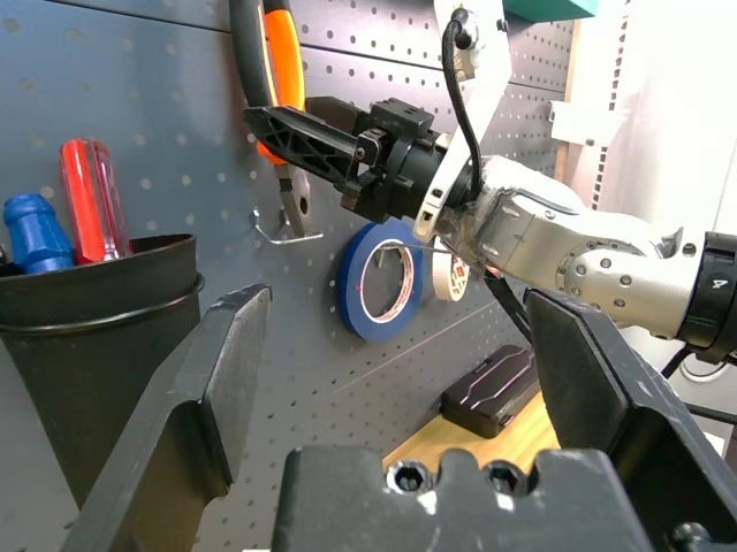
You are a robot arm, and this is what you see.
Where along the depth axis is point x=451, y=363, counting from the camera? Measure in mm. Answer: 586mm
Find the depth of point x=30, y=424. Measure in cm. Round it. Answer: 24cm
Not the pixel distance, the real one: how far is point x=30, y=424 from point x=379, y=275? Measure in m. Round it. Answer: 0.28m
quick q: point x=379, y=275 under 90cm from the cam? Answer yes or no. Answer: yes
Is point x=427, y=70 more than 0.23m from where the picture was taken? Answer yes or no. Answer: yes
